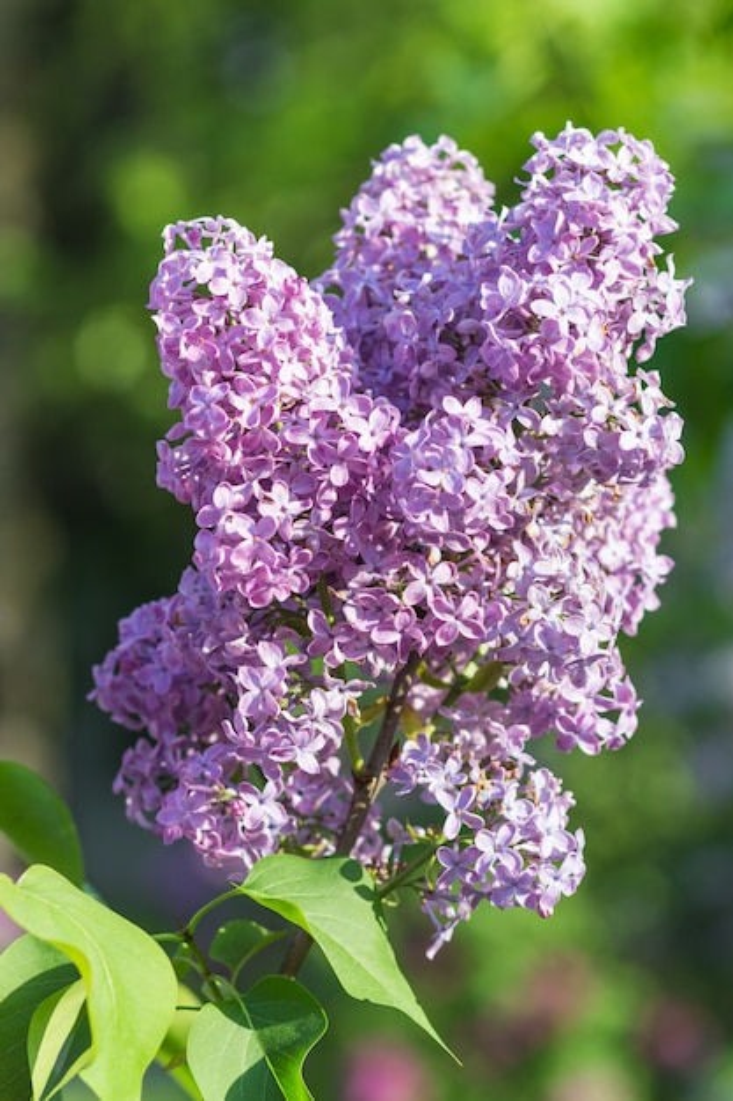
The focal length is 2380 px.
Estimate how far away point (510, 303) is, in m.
0.52
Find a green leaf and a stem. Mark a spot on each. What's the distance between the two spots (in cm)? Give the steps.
Green leaf: pixel (340, 926), depth ≈ 50.2 cm
Stem: pixel (361, 795), depth ≈ 54.5 cm
Gap in the image plane ≈ 2.3 cm
Depth gap = 54.5 - 50.2 = 4.3 cm
Straight-line distance = √(gap in the image plane² + depth gap²) = √(2.3² + 4.3²) = 4.9 cm
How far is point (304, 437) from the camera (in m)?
0.51
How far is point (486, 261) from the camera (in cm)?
53.9
